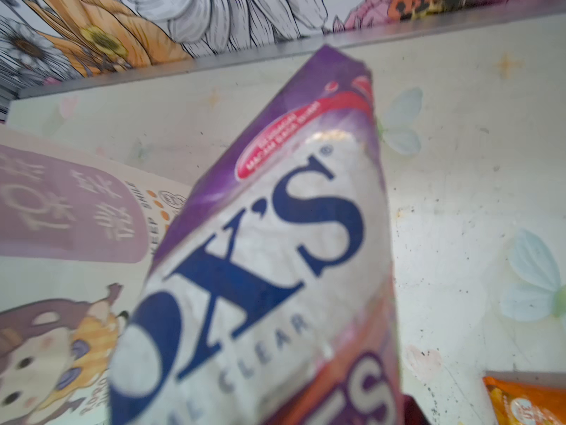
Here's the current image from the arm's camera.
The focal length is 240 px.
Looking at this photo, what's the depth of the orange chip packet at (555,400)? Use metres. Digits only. 0.196
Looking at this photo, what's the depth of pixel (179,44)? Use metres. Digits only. 0.412
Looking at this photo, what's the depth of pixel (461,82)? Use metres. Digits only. 0.289
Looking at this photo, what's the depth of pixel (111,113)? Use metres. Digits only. 0.440
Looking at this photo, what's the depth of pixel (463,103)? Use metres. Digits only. 0.283
